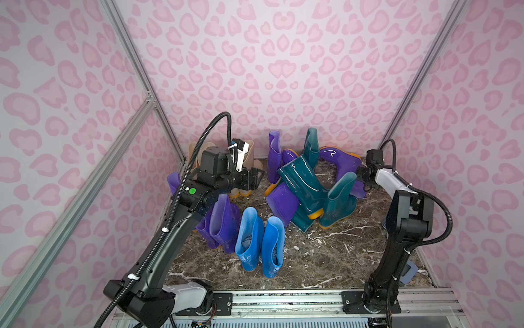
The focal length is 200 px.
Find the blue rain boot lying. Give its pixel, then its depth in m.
(274, 234), 0.666 m
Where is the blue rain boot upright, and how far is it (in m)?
(247, 247), 0.616 m
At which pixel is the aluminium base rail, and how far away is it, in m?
(444, 302), 0.766 m
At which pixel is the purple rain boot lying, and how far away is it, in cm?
(277, 158), 90.7 cm
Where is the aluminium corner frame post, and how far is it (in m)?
(62, 229), 0.524 m
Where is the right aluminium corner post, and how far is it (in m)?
(445, 28), 0.747 m
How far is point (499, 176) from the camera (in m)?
0.626
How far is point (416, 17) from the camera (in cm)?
74.8
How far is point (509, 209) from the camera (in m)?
0.598
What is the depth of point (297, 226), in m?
0.946
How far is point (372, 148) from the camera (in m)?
1.234
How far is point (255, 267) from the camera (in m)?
0.819
